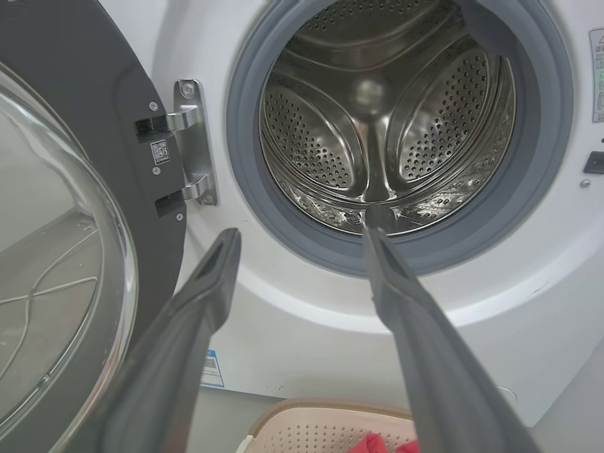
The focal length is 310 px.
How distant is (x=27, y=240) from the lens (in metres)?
0.23

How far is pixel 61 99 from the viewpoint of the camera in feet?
0.69

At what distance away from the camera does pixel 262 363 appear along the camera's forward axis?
1.683 feet

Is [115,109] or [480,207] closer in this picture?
[115,109]

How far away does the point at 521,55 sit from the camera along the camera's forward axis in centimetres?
27.2

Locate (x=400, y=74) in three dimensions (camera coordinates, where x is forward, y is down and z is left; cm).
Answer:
(63.0, -31.6, -20.4)

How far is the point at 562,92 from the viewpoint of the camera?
0.26 meters

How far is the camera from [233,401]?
0.59 meters

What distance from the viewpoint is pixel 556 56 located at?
0.816ft

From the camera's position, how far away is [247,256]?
0.42 meters

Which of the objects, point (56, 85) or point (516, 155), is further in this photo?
point (516, 155)

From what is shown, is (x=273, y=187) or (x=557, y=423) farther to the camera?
(x=557, y=423)

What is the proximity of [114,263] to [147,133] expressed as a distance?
0.13 metres

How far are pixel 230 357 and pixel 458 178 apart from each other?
0.59 m

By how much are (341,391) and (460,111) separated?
2.011 ft

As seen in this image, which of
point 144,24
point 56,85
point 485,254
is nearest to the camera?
point 56,85

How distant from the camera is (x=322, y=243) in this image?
1.324 feet

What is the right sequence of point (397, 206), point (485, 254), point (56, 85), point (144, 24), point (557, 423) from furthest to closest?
point (397, 206), point (557, 423), point (485, 254), point (144, 24), point (56, 85)

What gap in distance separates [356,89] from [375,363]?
529mm

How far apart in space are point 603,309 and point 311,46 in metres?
0.63

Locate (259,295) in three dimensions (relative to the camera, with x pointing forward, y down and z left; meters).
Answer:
(0.430, 0.095, 0.058)

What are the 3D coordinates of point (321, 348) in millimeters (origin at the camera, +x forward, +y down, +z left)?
(467, 182, -28)

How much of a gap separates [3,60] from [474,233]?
0.43 m
